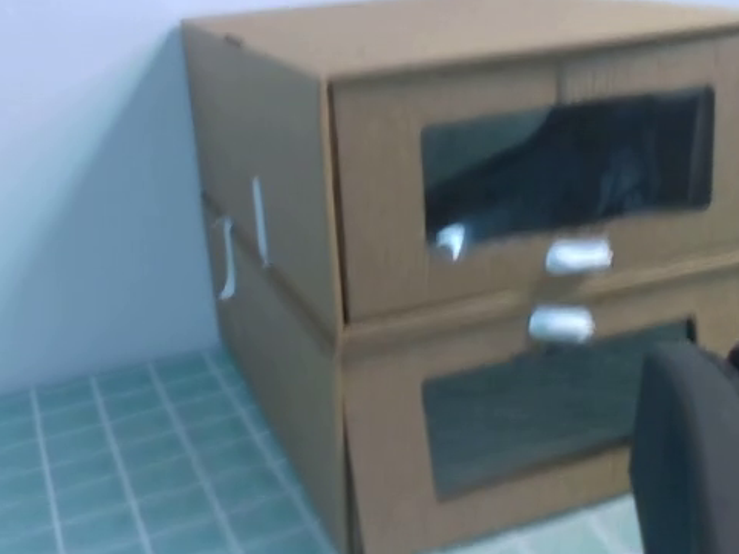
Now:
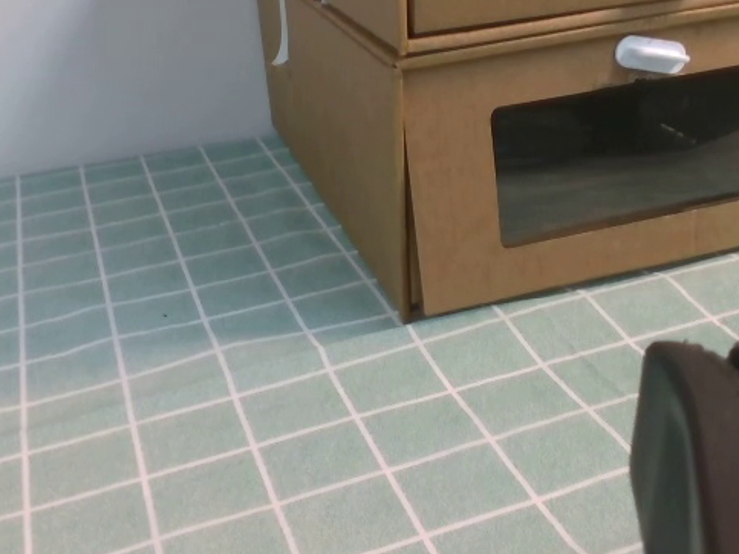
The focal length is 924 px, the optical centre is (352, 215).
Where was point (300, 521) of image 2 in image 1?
out of view
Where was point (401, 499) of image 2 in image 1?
out of view
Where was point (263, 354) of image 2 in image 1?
out of view
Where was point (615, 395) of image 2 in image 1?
out of view
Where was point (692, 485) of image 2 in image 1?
on the gripper
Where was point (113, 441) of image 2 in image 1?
out of view
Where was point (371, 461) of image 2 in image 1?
out of view
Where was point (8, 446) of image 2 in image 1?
out of view
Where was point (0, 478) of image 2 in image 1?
out of view
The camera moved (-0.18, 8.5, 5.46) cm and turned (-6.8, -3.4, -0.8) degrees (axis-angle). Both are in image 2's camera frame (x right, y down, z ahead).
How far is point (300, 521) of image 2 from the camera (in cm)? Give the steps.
Match in image 1: out of view, so can't triangulate
Estimated depth ≈ 36.6 cm
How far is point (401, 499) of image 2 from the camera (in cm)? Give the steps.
Match in image 1: out of view, so can't triangulate
Estimated depth ≈ 37.4 cm
